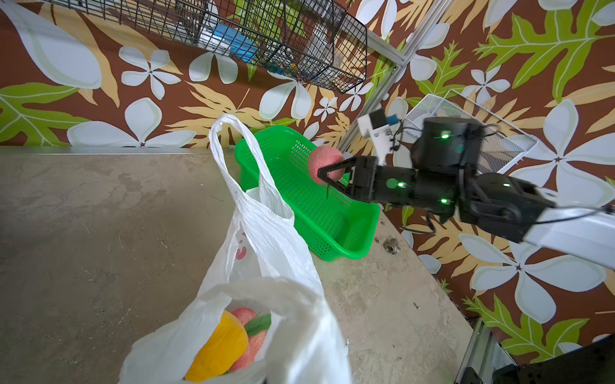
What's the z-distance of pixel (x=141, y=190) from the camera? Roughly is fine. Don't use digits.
forty-two centimetres
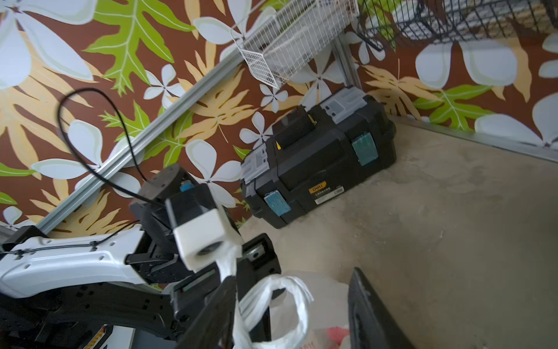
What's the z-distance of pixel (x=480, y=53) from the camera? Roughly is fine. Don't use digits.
thirty-seven centimetres
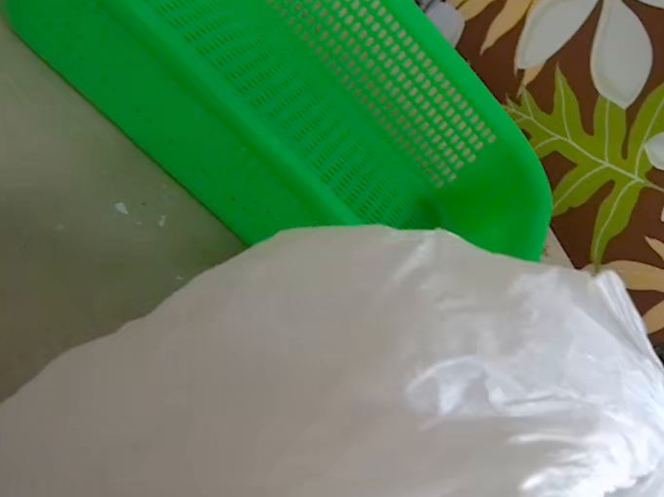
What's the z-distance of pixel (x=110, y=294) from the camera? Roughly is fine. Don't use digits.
thirty-eight centimetres
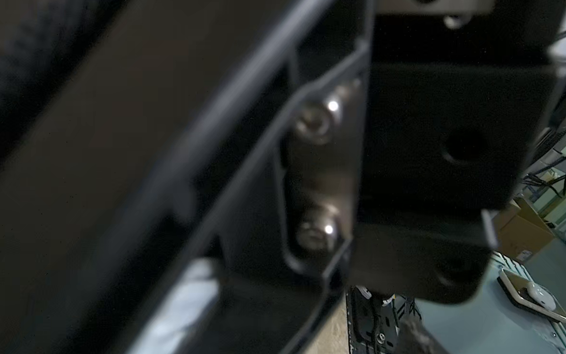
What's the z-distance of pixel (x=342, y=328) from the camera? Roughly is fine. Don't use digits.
forty-eight centimetres
